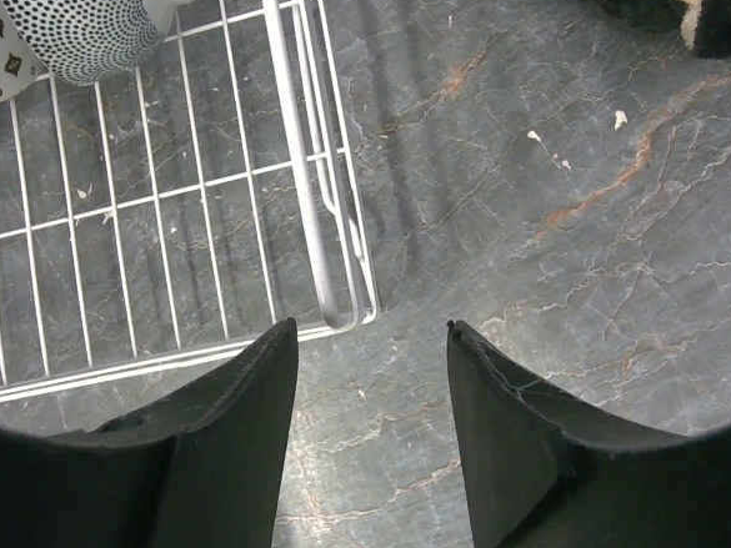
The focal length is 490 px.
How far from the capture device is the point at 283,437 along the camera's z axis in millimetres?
122

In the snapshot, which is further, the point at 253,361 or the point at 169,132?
the point at 169,132

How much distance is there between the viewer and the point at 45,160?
327 mm

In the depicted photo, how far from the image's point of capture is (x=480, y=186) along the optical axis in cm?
28.0

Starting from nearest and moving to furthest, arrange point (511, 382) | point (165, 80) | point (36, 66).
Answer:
point (511, 382)
point (36, 66)
point (165, 80)

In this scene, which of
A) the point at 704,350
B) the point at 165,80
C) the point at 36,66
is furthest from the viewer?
the point at 165,80

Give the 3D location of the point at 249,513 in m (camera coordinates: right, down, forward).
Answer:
(-0.022, 0.045, 0.090)

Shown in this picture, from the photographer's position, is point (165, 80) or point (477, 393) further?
point (165, 80)

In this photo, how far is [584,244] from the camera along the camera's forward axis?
26.9 centimetres

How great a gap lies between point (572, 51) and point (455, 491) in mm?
260

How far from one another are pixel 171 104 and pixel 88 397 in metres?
0.195

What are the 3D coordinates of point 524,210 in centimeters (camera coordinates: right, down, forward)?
(9.0, -3.6, 27.6)

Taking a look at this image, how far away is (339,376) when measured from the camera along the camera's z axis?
0.942 ft

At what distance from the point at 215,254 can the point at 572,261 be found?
211 mm

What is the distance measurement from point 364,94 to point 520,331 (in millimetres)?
167

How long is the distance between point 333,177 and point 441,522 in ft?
0.672

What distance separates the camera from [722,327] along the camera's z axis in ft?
0.837

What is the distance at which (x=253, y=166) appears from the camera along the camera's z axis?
30.3cm

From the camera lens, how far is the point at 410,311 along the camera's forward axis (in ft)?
0.927

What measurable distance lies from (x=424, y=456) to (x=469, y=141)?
183 millimetres

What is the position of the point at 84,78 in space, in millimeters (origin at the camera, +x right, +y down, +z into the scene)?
(-142, -99, 249)

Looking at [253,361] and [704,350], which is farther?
[704,350]

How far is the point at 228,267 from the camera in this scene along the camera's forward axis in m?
0.302
